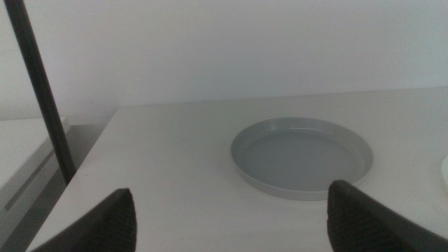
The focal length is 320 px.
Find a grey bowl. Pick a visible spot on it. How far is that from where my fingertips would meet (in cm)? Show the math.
Where the fingertips would meet: at (237, 203), depth ≈ 11.9 cm
Grey bowl: at (296, 153), depth ≈ 45.3 cm
Ahead = object depth − fingertip depth = 45.3 − 11.9 = 33.4 cm
Right of the fingertips ≈ 9.5 cm
Down from the fingertips ≈ 0.9 cm
Distance = √(ahead² + right² + down²) = √(33.4² + 9.5² + 0.9²) = 34.7 cm
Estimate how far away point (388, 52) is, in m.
0.598
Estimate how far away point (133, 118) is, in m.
0.604
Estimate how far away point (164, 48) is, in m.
0.597
